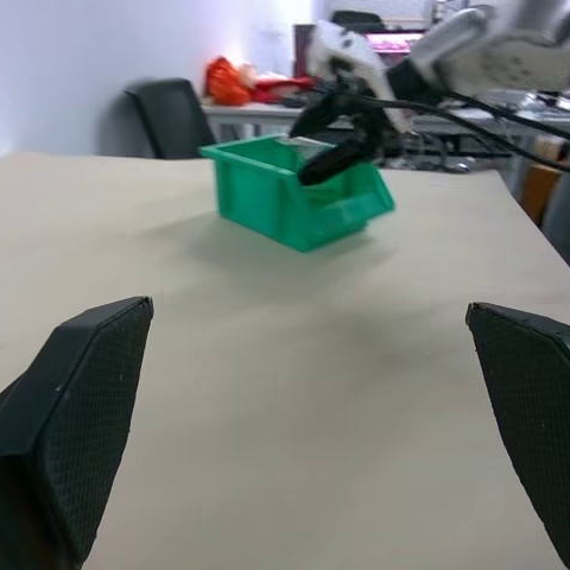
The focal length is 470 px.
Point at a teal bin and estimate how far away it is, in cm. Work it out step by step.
Location: (263, 196)
Edge pixels: (214, 170), (371, 218)
Size in the image = √((371 - 214)² + (218 - 170)²) = 164 px
True size ≈ 17.3 cm
Distance from the camera = focal length × true size / size in the image = 470 × 17.3 / 164 = 49.6 cm
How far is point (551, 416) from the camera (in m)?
0.073
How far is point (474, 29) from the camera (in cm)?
33.6
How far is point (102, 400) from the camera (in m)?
0.074
